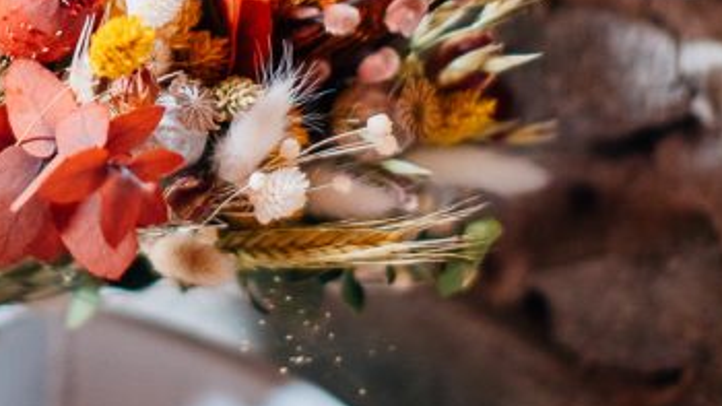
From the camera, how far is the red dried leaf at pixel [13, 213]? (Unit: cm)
about 74 centimeters
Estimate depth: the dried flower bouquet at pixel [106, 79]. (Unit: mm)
about 739 millimeters
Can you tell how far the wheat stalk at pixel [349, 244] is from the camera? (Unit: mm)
about 774 millimeters
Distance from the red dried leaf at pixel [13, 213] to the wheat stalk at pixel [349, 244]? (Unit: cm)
about 11 centimeters
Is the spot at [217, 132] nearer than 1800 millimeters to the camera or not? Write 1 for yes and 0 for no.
1
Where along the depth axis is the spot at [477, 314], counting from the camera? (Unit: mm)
about 897 millimeters
